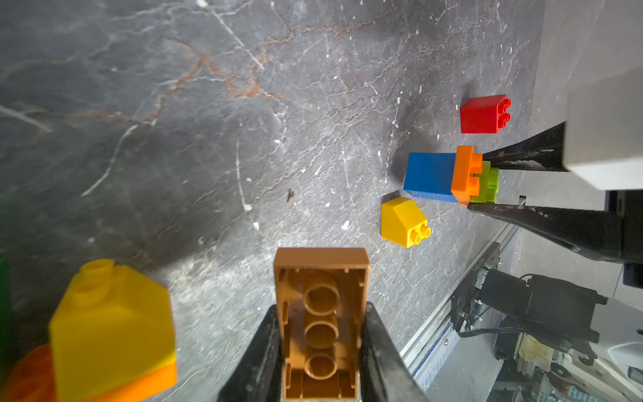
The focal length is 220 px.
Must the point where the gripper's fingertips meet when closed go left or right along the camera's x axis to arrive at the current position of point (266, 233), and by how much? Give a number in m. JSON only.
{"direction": "left", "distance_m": 0.033}

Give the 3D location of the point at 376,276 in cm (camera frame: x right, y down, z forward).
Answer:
(5.6, 7.8, 22.1)

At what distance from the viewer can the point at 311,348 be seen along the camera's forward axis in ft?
0.27

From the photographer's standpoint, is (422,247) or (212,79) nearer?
(212,79)

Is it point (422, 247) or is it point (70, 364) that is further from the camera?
point (422, 247)

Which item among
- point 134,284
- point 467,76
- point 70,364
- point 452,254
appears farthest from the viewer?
point 452,254

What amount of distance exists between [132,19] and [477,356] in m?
0.75

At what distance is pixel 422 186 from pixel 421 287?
0.16m

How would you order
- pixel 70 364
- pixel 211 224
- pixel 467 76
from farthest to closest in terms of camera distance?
pixel 467 76 > pixel 211 224 > pixel 70 364

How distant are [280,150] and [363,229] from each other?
102mm

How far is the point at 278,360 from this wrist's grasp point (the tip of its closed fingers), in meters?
0.02

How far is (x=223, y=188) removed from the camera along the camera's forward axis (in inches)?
4.67

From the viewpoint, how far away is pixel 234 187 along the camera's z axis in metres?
0.12

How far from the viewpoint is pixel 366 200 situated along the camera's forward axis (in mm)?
192

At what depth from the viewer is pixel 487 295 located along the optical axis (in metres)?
0.39

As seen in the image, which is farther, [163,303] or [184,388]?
[184,388]

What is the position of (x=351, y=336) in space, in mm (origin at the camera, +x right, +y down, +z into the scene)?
(12, 50, 82)

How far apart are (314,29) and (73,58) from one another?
112mm

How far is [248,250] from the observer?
5.24 inches

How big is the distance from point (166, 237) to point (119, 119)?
5.0cm

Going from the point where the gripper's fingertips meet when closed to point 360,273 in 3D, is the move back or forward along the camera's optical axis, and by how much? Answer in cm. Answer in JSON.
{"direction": "back", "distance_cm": 2.0}

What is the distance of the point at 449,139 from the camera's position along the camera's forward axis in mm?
268

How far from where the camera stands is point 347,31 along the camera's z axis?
15.1cm

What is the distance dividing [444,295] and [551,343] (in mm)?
153

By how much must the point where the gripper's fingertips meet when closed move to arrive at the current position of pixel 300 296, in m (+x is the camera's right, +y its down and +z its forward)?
(-0.007, -0.017, -0.018)

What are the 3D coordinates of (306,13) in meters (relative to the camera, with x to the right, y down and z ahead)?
(-0.008, -0.098, 0.131)

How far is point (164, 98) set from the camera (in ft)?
0.32
